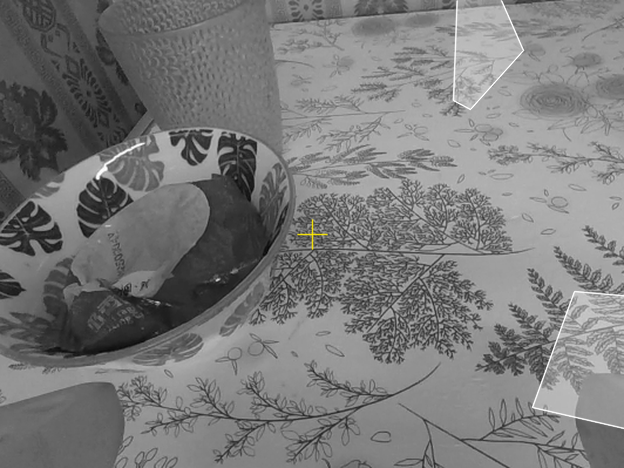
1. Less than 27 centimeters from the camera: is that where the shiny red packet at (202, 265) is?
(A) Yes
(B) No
(A) Yes
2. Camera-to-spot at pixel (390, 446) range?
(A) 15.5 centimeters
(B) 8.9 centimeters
(A) 15.5 centimeters
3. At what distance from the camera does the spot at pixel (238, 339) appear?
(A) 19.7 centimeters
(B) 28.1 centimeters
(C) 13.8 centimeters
(A) 19.7 centimeters
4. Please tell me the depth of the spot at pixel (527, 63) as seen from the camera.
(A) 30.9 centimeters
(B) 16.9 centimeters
(A) 30.9 centimeters
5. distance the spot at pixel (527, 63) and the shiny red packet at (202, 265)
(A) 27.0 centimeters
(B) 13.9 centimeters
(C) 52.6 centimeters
(A) 27.0 centimeters
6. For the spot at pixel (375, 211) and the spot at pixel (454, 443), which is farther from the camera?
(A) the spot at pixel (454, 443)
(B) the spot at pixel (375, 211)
(B) the spot at pixel (375, 211)
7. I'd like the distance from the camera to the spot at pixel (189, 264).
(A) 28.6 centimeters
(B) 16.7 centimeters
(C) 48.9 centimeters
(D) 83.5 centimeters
(B) 16.7 centimeters
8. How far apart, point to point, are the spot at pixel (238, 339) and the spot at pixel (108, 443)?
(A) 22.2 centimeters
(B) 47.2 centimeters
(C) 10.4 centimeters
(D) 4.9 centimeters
(C) 10.4 centimeters
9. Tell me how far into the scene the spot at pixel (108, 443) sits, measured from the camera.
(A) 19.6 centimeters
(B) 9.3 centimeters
(B) 9.3 centimeters
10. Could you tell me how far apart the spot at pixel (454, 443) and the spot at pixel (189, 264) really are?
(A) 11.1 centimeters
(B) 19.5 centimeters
(A) 11.1 centimeters
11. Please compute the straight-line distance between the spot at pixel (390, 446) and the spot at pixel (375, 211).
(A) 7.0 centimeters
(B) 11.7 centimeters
(B) 11.7 centimeters
